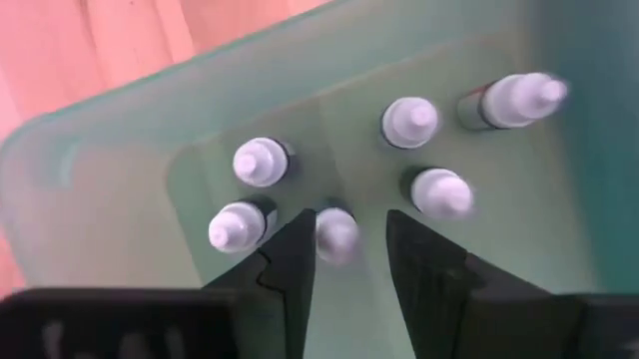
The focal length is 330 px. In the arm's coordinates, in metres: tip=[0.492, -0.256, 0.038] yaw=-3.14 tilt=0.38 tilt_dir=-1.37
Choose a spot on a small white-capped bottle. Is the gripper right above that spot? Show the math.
Small white-capped bottle: at (335, 234)
Where the gripper would land: (349, 233)
Gap right in the image ≈ -0.005 m
Gap up in the image ≈ 0.000 m
Image right, in the arm's axes = (cos(yaw), sin(yaw)) = (cos(-3.14), sin(-3.14)) = (-1.000, -0.002)
Image up, in the arm's axes = (-sin(yaw), cos(yaw)) = (0.002, -1.000)
Move = gap right × image right + gap up × image up = -0.005 × (-1.000, -0.002) + 0.000 × (0.002, -1.000) = (0.005, 0.000) m
Target = tip + move = (0.492, -0.256) + (0.005, 0.000) = (0.497, -0.256) m
Length of the move = √(0.005² + 0.000²) = 0.005 m
Lined up (within 0.02 m)? 0.005 < 0.02, so yes
